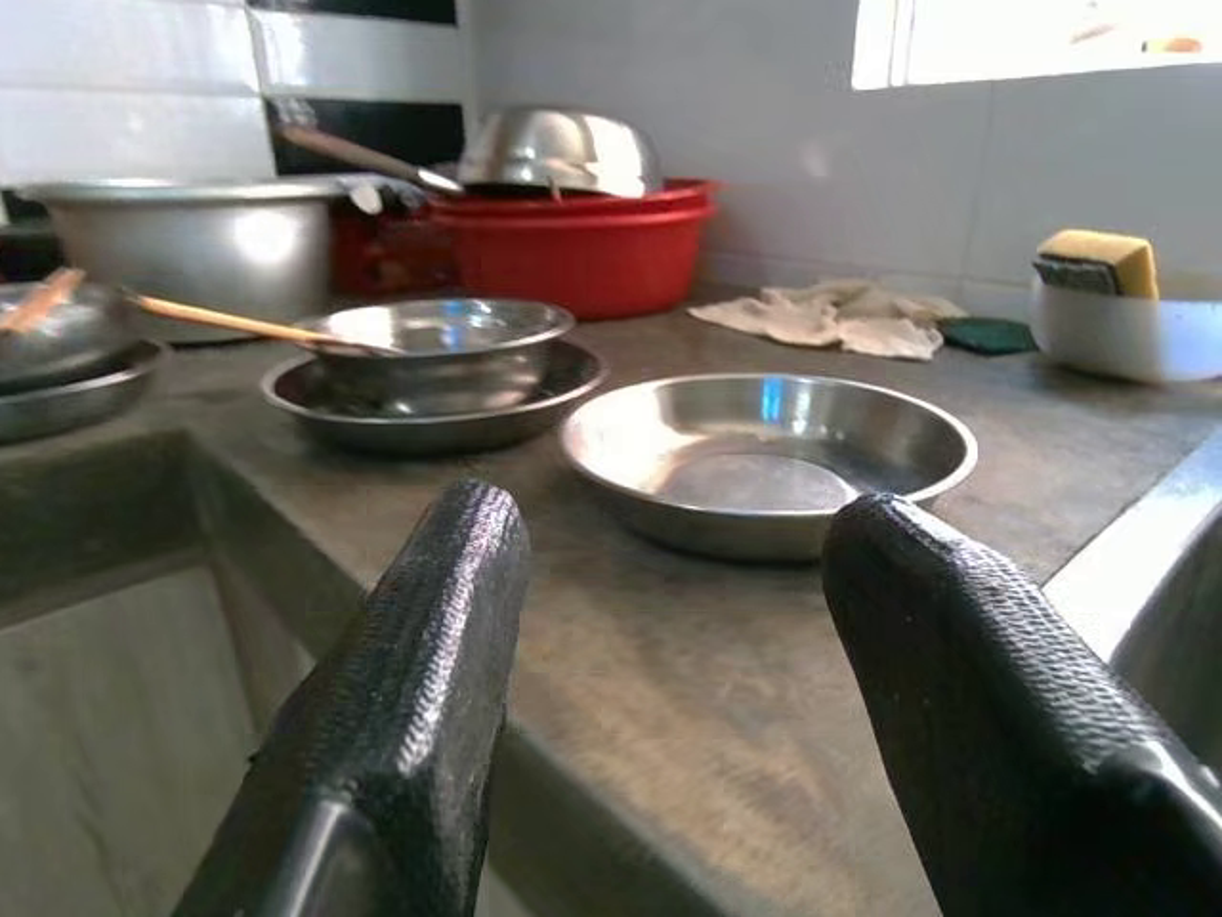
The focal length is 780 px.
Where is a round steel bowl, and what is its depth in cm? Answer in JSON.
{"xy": [83, 335], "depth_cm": 42.6}
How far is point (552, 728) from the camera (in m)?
0.204
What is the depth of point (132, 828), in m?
0.491
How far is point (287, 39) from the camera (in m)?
0.908
